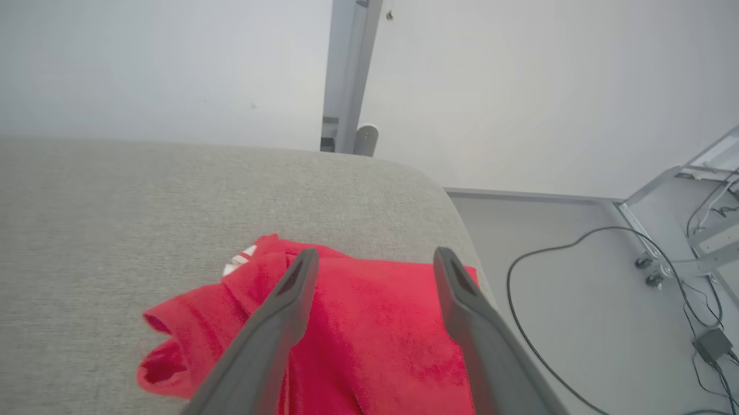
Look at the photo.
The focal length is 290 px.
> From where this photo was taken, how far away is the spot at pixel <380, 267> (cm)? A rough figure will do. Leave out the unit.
23
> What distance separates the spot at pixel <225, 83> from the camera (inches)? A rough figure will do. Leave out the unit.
16
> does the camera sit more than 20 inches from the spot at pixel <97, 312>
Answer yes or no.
no
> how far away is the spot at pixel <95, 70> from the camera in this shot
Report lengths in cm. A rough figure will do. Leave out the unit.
35
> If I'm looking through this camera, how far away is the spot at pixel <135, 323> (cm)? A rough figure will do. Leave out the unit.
19
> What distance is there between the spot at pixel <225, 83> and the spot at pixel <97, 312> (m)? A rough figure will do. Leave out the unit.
0.33
